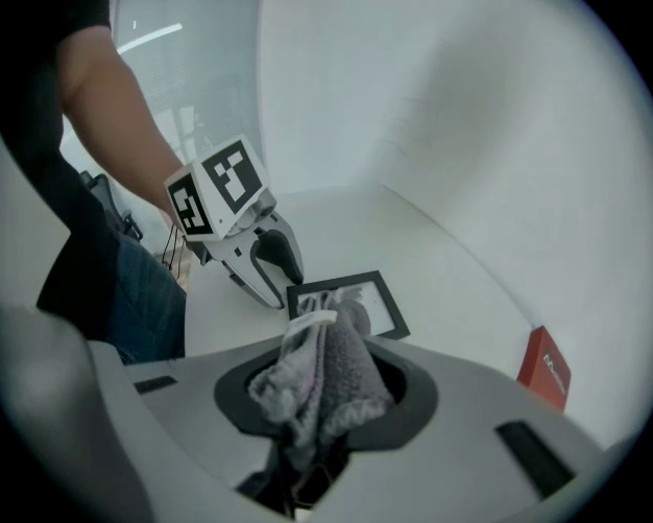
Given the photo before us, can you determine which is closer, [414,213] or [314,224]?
[314,224]

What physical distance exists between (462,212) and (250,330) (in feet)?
1.656

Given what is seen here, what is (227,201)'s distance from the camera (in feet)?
0.384

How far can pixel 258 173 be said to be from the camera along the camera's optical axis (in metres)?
0.142

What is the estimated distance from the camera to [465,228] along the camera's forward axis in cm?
31.3

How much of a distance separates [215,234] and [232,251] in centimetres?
4.1

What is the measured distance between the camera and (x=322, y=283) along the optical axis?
0.786 ft

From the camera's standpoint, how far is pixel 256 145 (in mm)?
1052

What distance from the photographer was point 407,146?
0.375m

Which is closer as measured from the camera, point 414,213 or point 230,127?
point 414,213

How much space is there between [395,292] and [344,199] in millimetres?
302

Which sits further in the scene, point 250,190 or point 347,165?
point 347,165

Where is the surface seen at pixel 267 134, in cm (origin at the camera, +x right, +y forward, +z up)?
(-48.5, 102.1, 103.3)

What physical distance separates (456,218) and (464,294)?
207 millimetres

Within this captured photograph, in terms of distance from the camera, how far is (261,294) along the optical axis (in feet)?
0.588

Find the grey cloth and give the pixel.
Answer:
(331, 373)

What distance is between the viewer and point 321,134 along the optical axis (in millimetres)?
704

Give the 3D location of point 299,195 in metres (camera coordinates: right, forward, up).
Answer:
(-0.079, 0.438, 0.194)
